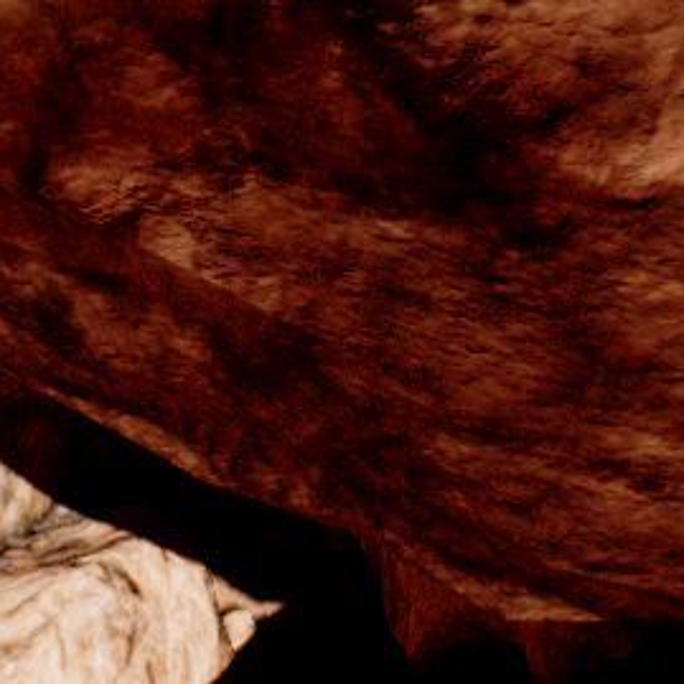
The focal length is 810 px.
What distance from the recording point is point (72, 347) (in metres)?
3.43

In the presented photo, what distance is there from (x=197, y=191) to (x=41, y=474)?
38.9 feet

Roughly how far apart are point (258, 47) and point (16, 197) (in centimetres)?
114

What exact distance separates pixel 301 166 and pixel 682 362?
109 centimetres

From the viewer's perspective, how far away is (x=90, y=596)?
1102cm

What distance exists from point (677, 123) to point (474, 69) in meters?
0.41

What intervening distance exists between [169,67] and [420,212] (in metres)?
0.68

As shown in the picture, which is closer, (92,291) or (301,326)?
(301,326)

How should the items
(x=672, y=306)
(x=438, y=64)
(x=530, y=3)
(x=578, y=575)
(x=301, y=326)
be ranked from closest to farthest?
(x=530, y=3), (x=438, y=64), (x=672, y=306), (x=301, y=326), (x=578, y=575)

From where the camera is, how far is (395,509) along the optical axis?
4.14 metres

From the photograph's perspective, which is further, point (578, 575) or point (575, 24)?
point (578, 575)

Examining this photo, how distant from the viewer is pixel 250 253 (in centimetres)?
231

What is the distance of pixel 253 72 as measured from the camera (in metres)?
1.68

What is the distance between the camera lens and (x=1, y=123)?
2045 mm

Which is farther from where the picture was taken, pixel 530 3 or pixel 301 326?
pixel 301 326

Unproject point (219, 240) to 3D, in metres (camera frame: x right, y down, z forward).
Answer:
(-0.34, -0.30, 2.29)

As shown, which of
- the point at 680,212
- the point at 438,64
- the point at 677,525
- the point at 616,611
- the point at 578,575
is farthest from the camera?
the point at 616,611

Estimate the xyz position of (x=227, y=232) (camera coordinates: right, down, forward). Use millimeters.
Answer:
(-314, -317, 2258)

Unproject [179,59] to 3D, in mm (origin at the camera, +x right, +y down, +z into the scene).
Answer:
(-347, -611, 1692)

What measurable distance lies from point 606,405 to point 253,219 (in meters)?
1.12

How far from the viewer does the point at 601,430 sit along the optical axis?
2.44m

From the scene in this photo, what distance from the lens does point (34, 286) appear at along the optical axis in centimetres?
305

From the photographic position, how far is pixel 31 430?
42.2 feet
